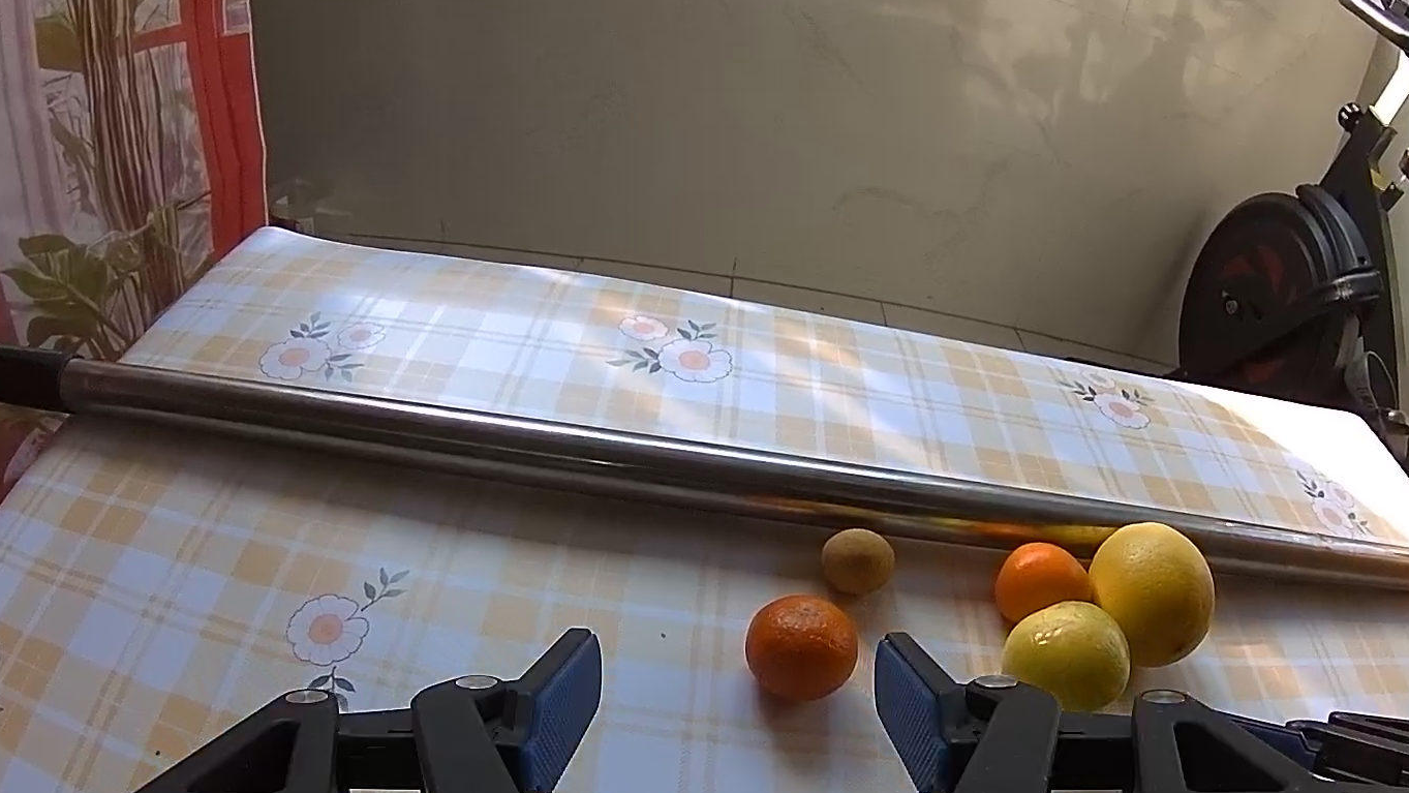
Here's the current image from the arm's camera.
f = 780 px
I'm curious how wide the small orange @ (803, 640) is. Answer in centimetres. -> approximately 3.7 cm
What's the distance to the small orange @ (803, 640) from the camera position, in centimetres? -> approximately 24.6 cm
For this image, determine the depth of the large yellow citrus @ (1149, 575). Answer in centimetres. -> approximately 26.9 cm
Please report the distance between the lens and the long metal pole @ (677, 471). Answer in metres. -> approximately 0.308 m
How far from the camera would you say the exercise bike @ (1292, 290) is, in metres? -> approximately 1.011 m
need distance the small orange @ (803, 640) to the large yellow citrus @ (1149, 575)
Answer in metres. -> approximately 0.142 m
